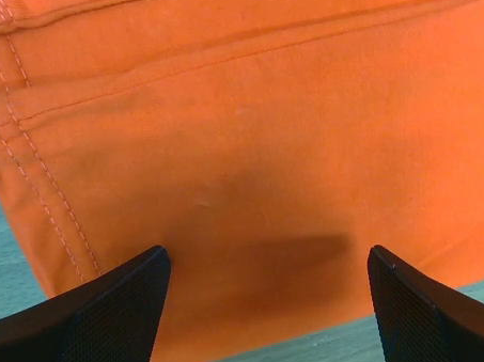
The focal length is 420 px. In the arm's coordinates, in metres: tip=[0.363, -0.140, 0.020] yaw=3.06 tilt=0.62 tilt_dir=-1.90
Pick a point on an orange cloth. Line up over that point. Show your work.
Orange cloth: at (269, 109)
Going straight down, the gripper lands at: (264, 242)
Offset right in the image ~ 0.002 m
Offset up in the image ~ 0.048 m
Image right, in the arm's axes = (cos(yaw), sin(yaw)) = (cos(3.06), sin(3.06)) = (-0.997, 0.082)
Image up, in the arm's axes = (-sin(yaw), cos(yaw)) = (-0.082, -0.997)
Move = offset right * image right + offset up * image up = 0.002 * (-0.997, 0.082) + 0.048 * (-0.082, -0.997) = (-0.006, -0.048) m
Goal = tip + move = (0.363, -0.140) + (-0.006, -0.048) = (0.357, -0.188) m
Length of the move = sqrt((-0.006)**2 + (-0.048)**2) = 0.048 m
Lined up to begin with (within 0.02 m)? 0.048 >= 0.02, so no
